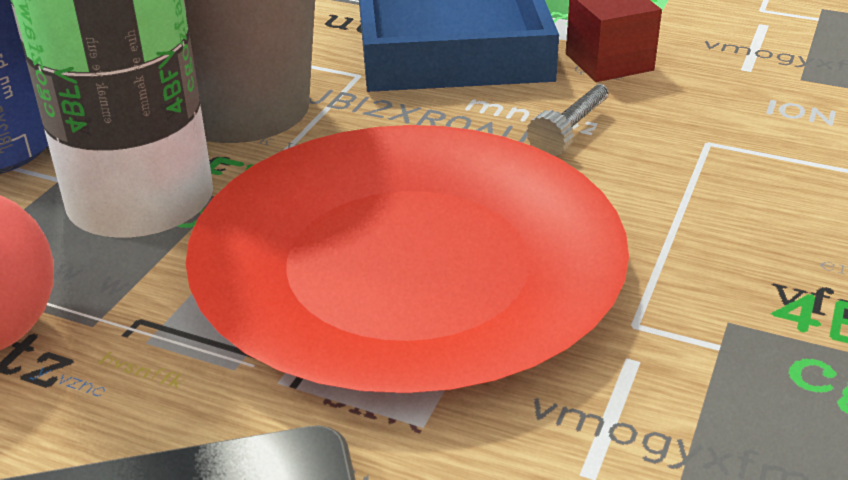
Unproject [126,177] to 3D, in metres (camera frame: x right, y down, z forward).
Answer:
(-0.112, -0.024, 0.405)

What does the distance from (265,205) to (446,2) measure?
21.6cm

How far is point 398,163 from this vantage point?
0.442 meters

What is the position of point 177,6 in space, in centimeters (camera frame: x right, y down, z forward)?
(-8.9, -8.4, 38.9)

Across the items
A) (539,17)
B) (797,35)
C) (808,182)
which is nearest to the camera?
(808,182)

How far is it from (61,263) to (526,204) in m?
0.179

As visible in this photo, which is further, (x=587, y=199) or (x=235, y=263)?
(x=587, y=199)

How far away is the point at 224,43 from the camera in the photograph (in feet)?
1.444

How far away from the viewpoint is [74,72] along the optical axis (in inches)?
14.87

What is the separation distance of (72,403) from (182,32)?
0.140 metres

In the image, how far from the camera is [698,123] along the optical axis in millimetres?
484

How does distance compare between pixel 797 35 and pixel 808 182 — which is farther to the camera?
pixel 797 35

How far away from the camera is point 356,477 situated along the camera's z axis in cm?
32.2

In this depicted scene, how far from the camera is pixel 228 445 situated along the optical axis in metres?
0.322

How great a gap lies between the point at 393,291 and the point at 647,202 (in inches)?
4.64

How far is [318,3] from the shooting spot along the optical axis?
59.3cm

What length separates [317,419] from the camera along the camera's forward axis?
0.341 metres
